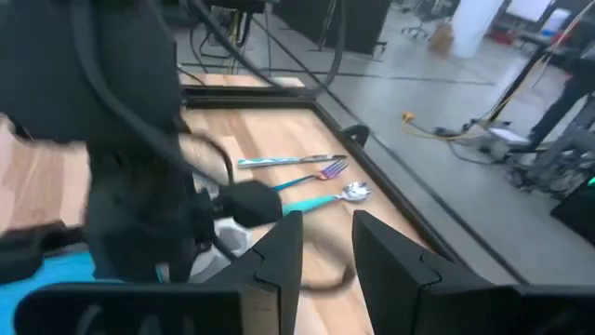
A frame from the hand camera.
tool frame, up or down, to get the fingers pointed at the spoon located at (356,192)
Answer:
down
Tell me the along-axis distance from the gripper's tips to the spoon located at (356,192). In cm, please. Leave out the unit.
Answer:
38.3
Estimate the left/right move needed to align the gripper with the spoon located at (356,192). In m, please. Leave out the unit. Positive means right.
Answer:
0.090
